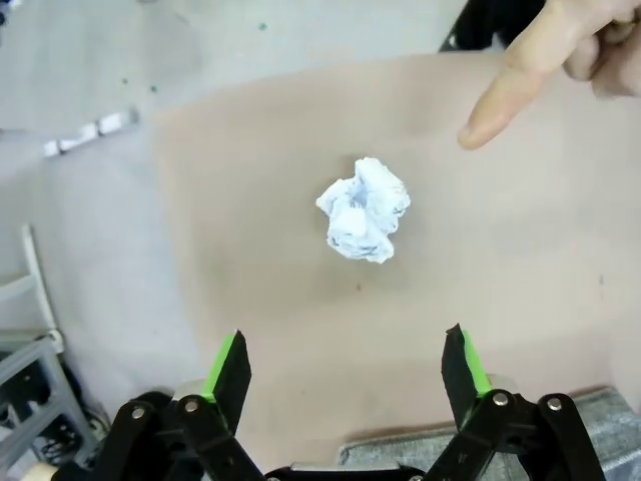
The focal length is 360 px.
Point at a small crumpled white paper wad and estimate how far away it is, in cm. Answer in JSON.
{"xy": [364, 208], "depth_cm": 19.8}
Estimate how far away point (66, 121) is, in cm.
112.2
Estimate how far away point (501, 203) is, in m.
0.215
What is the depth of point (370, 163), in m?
0.191
